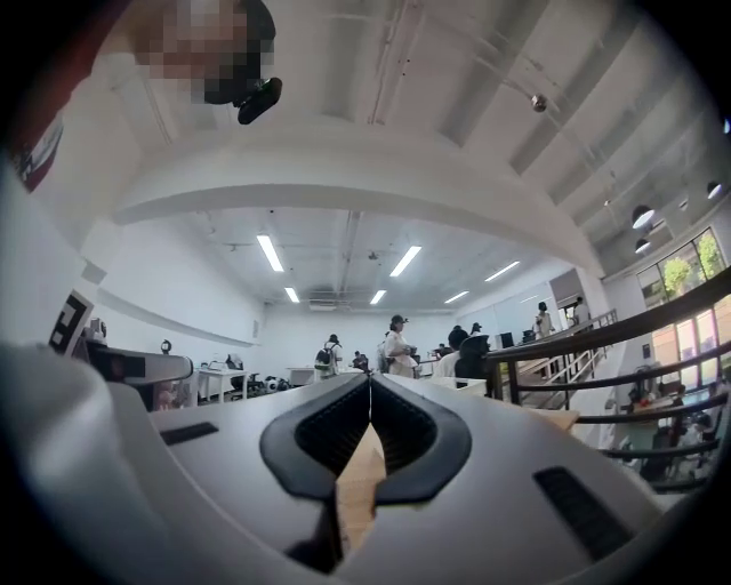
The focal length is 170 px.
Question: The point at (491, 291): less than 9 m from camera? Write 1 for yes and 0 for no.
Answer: 1

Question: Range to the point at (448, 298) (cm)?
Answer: 687.2 cm

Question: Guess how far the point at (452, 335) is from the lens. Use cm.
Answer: 153.5 cm

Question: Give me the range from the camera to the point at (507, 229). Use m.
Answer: 1.498 m

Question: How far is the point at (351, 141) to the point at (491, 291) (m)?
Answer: 6.280 m

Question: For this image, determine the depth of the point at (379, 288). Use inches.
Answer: 259.1 in

